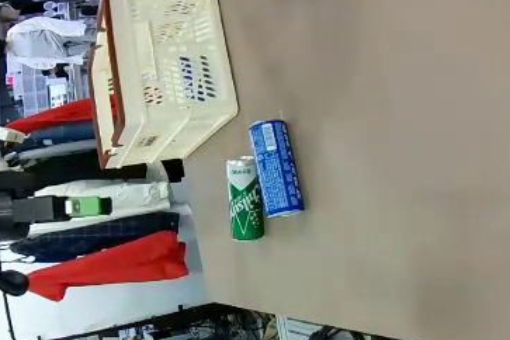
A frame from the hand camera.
**Question:** Looking at this picture, how long is the blue can?
(a) 5.1 inches
(b) 19.1 inches
(c) 9.9 inches
**Answer:** (a) 5.1 inches

**Question:** is the blue can thinner than 1 inch across
(a) No
(b) Yes
**Answer:** (a) No

**Question:** Give me the depth of the blue can.
(a) 49.9 inches
(b) 26.6 inches
**Answer:** (b) 26.6 inches

**Question:** Estimate how far from the lens the basket is.
(a) 16.6 inches
(b) 4.6 inches
(c) 31.5 inches
(d) 8.8 inches
**Answer:** (c) 31.5 inches

